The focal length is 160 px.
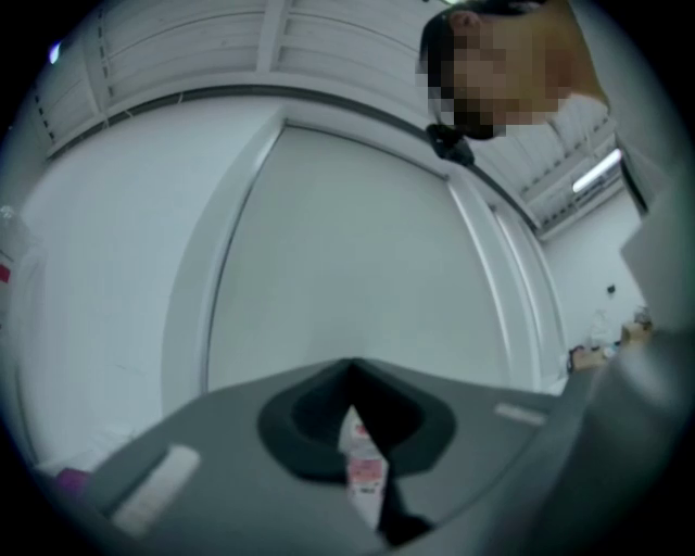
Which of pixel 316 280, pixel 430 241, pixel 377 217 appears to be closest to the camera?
pixel 316 280

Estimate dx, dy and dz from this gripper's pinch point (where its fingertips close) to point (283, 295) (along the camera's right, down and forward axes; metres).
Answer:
(-0.194, 0.000, 0.353)

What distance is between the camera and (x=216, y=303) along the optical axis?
0.387 metres

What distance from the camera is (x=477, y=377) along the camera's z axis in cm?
58.0

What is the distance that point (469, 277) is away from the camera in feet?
2.737

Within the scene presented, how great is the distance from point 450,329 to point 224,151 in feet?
3.744

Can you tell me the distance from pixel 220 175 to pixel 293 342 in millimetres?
549

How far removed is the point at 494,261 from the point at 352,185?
108.4 centimetres

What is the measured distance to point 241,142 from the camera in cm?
45.9

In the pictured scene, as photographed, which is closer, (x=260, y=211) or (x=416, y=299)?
(x=260, y=211)

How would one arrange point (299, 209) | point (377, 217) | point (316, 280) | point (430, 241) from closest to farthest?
point (316, 280), point (299, 209), point (377, 217), point (430, 241)

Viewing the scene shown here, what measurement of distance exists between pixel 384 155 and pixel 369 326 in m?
1.257

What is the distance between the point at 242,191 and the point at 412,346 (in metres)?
0.874

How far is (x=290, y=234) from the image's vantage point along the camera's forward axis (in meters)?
0.549

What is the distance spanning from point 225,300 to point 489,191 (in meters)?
2.509

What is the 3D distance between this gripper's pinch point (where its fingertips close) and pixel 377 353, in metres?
0.428

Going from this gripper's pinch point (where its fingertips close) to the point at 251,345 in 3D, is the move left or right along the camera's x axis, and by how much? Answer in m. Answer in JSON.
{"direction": "left", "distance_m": 0.263}

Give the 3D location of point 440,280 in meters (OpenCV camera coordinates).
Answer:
(0.444, 0.014, 0.719)

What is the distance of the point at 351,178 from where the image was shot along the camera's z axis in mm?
798

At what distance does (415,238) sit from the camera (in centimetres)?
77.4

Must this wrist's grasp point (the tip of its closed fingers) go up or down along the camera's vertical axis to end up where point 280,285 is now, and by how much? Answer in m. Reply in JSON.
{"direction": "up", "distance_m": 0.031}

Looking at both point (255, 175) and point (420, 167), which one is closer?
point (255, 175)

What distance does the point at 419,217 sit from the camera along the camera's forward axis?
868 millimetres

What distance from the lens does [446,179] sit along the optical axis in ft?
4.298

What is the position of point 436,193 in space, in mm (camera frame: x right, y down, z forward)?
(694, -658, 1108)

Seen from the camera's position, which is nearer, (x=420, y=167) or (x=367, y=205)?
(x=367, y=205)

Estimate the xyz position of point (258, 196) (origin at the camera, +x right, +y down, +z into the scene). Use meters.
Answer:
(-0.352, -0.327, 0.568)
